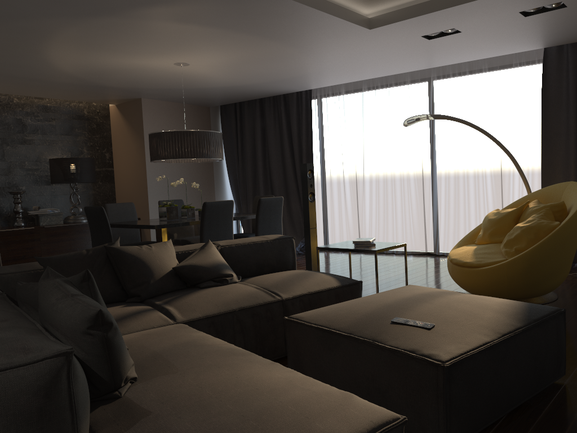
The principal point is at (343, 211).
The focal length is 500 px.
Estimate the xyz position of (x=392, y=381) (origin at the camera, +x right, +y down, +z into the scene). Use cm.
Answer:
(20, 70, 204)

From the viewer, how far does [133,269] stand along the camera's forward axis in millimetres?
3004

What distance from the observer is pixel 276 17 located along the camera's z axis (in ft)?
13.8

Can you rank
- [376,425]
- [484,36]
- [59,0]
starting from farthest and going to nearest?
1. [484,36]
2. [59,0]
3. [376,425]

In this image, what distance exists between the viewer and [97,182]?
791 cm

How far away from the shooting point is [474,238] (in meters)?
5.06

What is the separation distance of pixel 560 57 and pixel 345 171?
3.37 meters

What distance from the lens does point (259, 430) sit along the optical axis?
53.3 inches

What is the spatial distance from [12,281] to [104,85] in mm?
4424

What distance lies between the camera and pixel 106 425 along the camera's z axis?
1.46 metres

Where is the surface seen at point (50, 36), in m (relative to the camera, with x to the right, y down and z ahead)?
(-2.61, -1.56, 4.43)

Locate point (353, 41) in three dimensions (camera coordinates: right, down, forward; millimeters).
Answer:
(108, -1713, 4994)

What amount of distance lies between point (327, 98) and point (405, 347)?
618cm

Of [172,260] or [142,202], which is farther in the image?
[142,202]

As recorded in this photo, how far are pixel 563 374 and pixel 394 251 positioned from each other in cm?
483

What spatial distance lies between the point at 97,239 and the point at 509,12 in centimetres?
441

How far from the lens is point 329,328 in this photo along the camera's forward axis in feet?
7.82

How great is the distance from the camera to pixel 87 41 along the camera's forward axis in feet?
15.1

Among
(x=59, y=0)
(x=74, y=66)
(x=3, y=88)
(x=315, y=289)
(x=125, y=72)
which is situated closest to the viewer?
(x=315, y=289)

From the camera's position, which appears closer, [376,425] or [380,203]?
[376,425]

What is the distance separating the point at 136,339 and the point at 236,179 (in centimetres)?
678

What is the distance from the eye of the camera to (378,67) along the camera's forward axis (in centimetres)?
621
